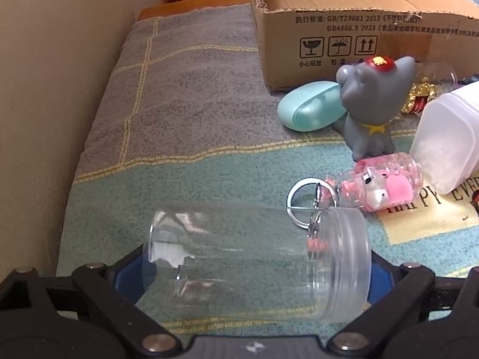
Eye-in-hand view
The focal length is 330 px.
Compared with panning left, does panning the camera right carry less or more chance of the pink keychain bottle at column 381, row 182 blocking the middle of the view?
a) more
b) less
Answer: a
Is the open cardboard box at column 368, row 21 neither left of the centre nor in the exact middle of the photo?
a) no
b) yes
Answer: b
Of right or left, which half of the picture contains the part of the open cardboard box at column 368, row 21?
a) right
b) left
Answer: a
